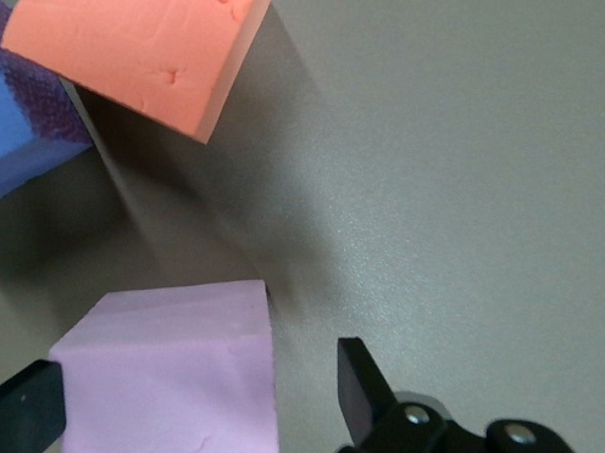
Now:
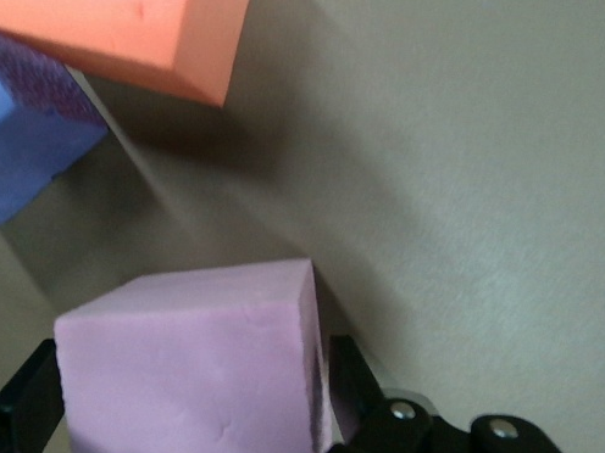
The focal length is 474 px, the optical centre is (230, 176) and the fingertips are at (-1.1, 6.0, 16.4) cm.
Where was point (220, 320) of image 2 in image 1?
[205, 350]
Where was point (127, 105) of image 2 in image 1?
[114, 124]
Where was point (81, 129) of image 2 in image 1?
[72, 147]
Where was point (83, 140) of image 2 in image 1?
[69, 153]
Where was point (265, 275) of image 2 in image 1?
[230, 300]
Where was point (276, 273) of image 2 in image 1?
[239, 298]
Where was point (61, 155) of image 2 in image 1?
[45, 165]
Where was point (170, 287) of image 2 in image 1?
[145, 311]
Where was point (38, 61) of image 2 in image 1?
[40, 74]
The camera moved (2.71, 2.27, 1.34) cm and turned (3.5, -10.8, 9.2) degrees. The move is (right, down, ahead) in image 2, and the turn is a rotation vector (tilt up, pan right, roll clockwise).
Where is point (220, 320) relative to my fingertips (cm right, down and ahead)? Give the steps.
In image 1: (205, 350)
Lens distortion: small
Corrected for the turn = (205, 350) rotated by (-3.5, 10.8, -9.2) degrees = (327, 381)
Shift in x = 327 - 220 = 107 px
Pixels from centre = 327 - 230 = 97 px
Depth = (focal length * move right - pixels from centre * move ahead) / shift = (474 * 2.71 - 97 * 1.34) / 107 = (1284.54 - 129.98) / 107 = 1154.56 / 107 = 10.8 cm
Right of the camera = (x - centre x) * depth / focal length = (220 - 230) * 10.8 / 474 = -0.2 cm
Down from the camera = (y - centre y) * depth / focal length = (320 - 176) * 10.8 / 474 = 3.3 cm
Offset = (right, down, depth) - fingertips = (-0.2, 3.3, 10.8) - (-1.1, 6.0, 16.4) = (0.9, -2.7, -5.6) cm
Between the fingers? no
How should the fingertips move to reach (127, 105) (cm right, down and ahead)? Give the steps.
In image 1: (114, 124)
Lens distortion: small
Corrected for the turn = (114, 124) rotated by (-3.5, 10.8, -9.2) degrees = (201, 166)
Shift in x = 201 - 127 = 74 px
Pixels from centre = 201 - 230 = -29 px
Depth = (focal length * move right - pixels from centre * move ahead) / shift = (474 * 2.71 - (-29) * 1.34) / 74 = (1284.54 - (-38.86)) / 74 = 1323.4 / 74 = 17.9 cm
Right of the camera = (x - centre x) * depth / focal length = (127 - 230) * 17.9 / 474 = -3.9 cm
Down from the camera = (y - centre y) * depth / focal length = (105 - 176) * 17.9 / 474 = -2.7 cm
Offset = (right, down, depth) - fingertips = (-3.9, -2.7, 17.9) - (-1.1, 6.0, 16.4) = (-2.8, -8.7, 1.5) cm
Between the fingers? no
